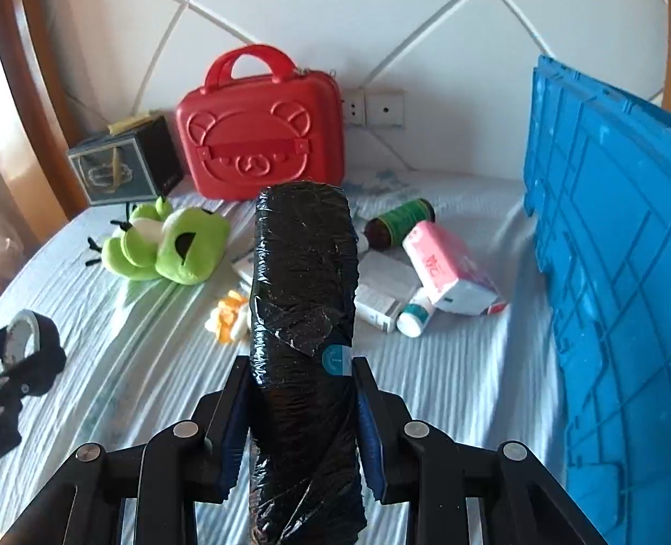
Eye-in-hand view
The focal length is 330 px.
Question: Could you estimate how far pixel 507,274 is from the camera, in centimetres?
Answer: Roughly 42.9 cm from the viewpoint.

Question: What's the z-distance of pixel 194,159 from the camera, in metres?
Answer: I'd estimate 0.533 m.

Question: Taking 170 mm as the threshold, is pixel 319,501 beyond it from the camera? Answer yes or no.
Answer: No.

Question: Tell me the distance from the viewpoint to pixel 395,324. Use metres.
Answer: About 0.379 m.

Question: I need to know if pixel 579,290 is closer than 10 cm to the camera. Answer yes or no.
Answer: No.

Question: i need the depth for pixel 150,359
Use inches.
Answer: It's 14.4 in away.

